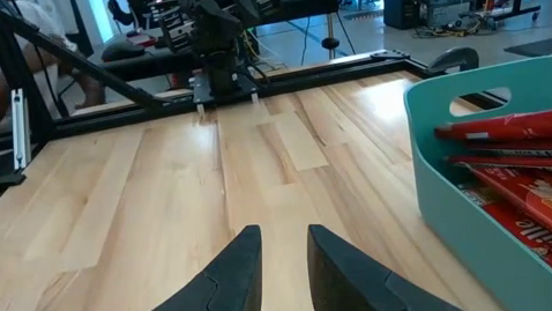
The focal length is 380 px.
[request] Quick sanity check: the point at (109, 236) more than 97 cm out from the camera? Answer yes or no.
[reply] no
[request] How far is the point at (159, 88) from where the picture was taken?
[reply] 102.9 cm
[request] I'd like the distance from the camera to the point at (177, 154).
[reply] 57.0 cm
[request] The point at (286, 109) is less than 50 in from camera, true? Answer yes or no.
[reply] yes
